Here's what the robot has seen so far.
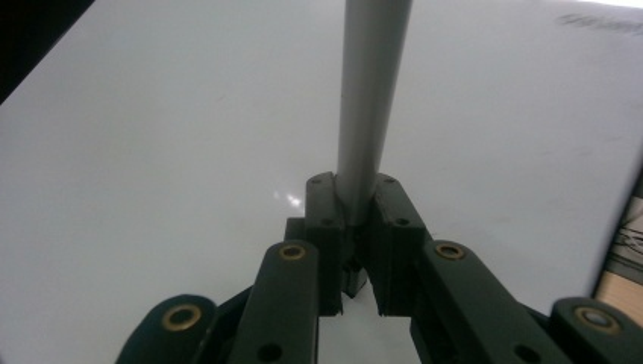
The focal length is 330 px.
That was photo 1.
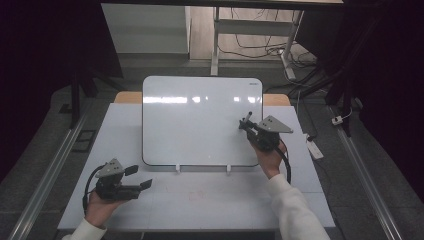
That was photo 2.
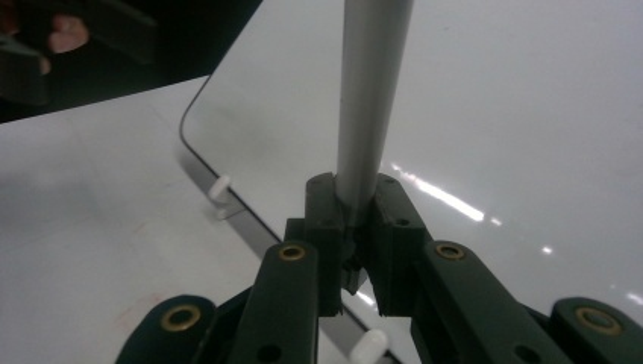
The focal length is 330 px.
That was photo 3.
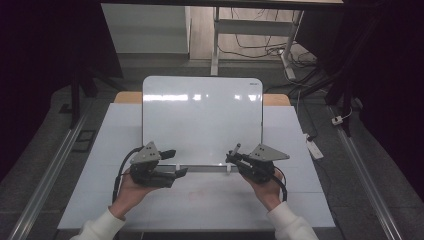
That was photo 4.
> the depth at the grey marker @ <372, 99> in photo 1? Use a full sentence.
The image puts the grey marker @ <372, 99> in photo 1 at a depth of 0.069 m.
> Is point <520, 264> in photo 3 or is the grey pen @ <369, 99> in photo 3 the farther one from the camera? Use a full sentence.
Seen from the camera, of point <520, 264> in photo 3 and the grey pen @ <369, 99> in photo 3 the further one is point <520, 264> in photo 3.
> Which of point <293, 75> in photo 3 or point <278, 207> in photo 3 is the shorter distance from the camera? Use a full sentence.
Of point <293, 75> in photo 3 and point <278, 207> in photo 3, the one in front from the camera's view is point <278, 207> in photo 3.
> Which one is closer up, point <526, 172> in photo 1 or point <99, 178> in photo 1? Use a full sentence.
Depth-wise, of point <526, 172> in photo 1 and point <99, 178> in photo 1, the nearer is point <526, 172> in photo 1.
